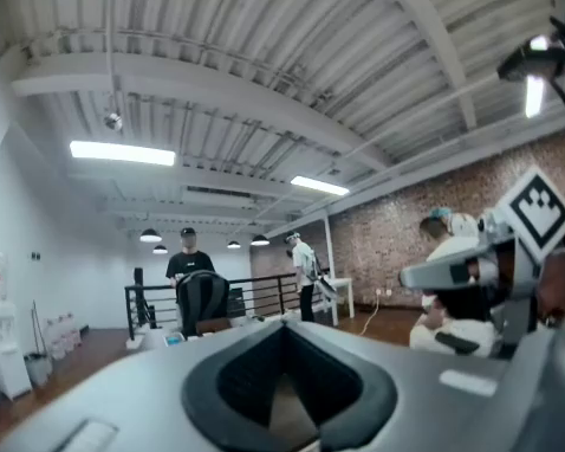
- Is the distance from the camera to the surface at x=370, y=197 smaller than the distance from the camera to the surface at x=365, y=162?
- No.
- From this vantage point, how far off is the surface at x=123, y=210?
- 336 cm.
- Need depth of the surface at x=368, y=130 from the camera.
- 240 cm.
